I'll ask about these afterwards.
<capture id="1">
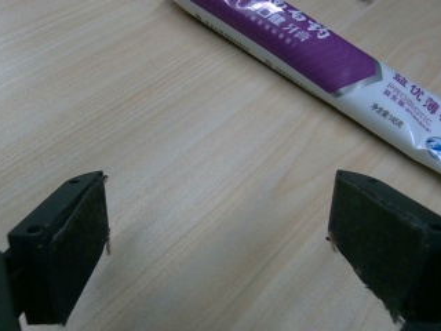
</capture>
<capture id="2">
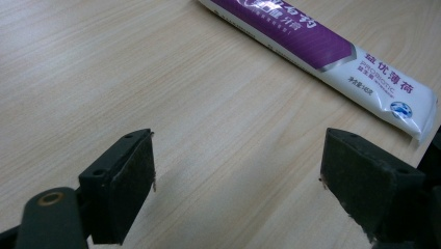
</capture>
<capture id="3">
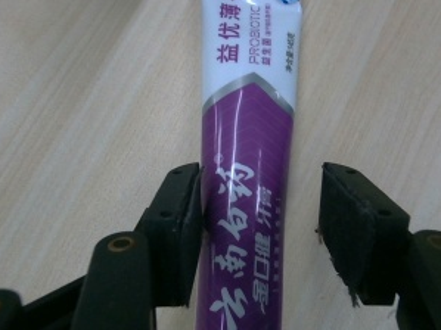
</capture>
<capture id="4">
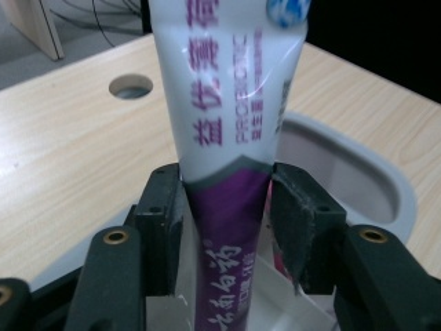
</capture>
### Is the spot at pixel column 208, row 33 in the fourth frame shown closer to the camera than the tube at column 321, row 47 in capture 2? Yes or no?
Yes

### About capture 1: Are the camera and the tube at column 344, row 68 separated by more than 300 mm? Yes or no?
No

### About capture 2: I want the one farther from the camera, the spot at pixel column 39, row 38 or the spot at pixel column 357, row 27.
The spot at pixel column 357, row 27

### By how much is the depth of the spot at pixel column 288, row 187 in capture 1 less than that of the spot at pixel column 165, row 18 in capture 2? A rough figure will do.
38 mm

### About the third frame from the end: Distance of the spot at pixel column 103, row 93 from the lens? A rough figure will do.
About 139 mm

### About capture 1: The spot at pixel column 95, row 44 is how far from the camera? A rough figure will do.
About 162 mm

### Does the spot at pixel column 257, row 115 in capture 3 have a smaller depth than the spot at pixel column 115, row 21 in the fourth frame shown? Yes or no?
Yes

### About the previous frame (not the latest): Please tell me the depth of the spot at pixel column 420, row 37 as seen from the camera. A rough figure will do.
About 135 mm

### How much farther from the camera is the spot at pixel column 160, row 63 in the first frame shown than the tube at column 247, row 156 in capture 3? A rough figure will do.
71 mm

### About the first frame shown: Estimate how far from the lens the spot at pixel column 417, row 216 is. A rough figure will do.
About 68 mm

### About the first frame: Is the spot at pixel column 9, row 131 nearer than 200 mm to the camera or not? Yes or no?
Yes

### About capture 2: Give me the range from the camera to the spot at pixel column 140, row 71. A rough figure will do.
About 150 mm

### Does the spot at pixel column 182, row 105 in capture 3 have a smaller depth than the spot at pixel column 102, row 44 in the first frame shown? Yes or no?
Yes

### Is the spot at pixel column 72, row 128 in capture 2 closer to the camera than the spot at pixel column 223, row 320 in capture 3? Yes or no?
No

